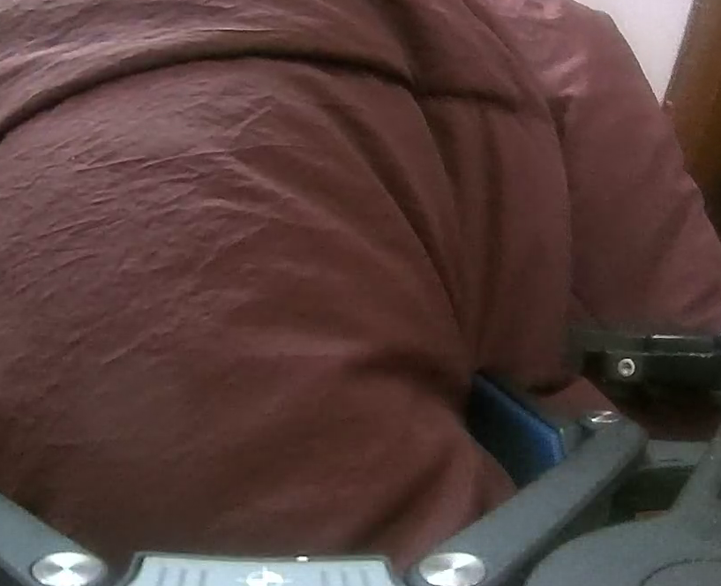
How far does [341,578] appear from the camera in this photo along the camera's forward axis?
67 mm

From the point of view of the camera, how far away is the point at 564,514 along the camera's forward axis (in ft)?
0.259

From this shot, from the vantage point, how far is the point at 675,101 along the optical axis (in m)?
1.077

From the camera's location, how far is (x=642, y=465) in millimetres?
94

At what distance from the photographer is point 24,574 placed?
0.199ft
